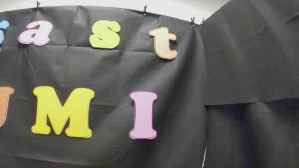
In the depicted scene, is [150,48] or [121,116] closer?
[121,116]

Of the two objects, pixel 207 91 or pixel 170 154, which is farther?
pixel 207 91

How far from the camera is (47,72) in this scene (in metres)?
0.83

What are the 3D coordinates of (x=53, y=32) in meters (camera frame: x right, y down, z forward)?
(-0.584, -0.423, 0.902)

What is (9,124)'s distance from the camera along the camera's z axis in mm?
663

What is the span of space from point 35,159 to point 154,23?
4.113ft

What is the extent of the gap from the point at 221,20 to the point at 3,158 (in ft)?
5.44

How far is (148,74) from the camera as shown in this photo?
1007mm

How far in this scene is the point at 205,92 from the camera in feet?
3.36

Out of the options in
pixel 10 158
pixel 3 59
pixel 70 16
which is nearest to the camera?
pixel 10 158

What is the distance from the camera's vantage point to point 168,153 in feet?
3.01

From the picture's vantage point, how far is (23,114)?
0.72m

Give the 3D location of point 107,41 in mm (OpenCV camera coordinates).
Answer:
(-248, -315, 989)

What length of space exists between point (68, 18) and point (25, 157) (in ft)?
3.46

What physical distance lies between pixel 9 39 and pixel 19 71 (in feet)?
1.03

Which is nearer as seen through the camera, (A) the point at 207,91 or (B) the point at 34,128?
(B) the point at 34,128

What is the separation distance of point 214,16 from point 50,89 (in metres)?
1.17

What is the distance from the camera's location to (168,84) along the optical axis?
995mm

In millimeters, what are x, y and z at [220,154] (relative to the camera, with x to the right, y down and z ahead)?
(430, 415, 789)

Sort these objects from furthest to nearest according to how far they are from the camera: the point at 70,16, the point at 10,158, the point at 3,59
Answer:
the point at 70,16, the point at 3,59, the point at 10,158

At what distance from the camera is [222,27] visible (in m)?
0.92

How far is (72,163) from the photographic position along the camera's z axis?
729 millimetres

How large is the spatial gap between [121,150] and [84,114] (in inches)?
12.31
